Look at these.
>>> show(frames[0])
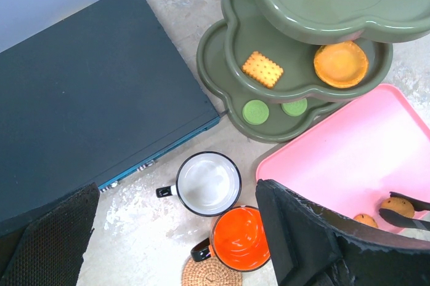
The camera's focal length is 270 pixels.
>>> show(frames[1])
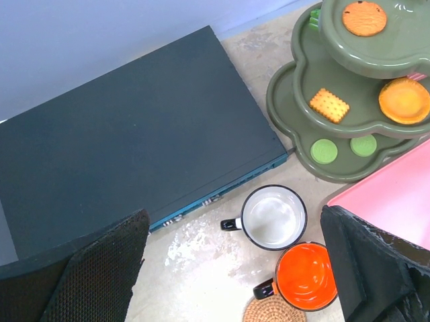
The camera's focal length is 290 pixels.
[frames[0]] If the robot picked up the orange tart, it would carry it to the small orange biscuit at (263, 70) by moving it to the left in the frame.
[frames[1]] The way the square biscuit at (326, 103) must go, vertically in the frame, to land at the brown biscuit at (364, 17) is up.
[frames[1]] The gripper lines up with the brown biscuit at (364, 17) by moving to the right.
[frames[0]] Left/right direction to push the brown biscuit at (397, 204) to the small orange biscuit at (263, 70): left.
